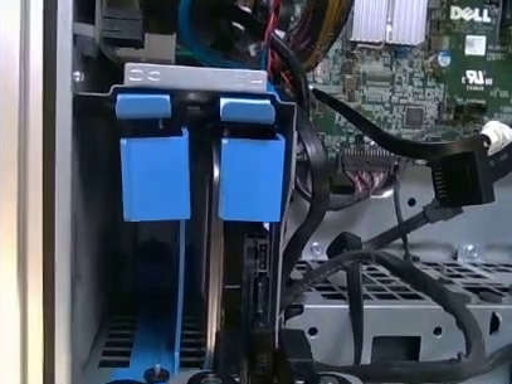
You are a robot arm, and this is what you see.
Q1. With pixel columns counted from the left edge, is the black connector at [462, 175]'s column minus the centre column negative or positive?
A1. positive

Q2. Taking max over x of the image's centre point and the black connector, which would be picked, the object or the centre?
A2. the object

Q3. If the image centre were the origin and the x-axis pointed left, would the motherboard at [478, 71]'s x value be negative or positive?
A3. negative

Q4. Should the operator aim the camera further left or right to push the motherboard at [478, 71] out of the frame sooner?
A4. left

